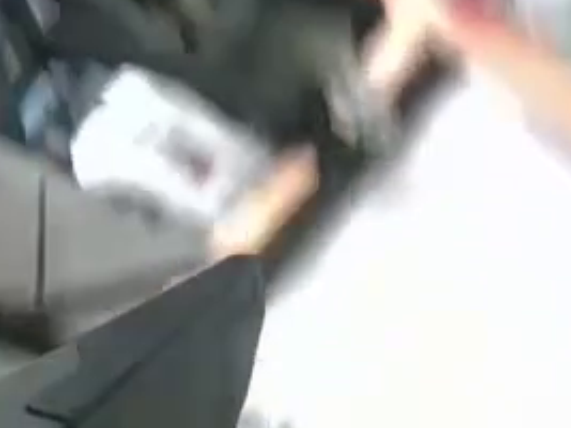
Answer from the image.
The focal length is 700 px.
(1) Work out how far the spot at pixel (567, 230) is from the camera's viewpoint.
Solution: Roughly 57.0 centimeters
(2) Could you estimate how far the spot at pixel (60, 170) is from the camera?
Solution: Roughly 289.1 centimeters
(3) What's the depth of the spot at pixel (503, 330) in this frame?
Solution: Roughly 57.7 centimeters
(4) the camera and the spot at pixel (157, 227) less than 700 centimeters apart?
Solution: Yes
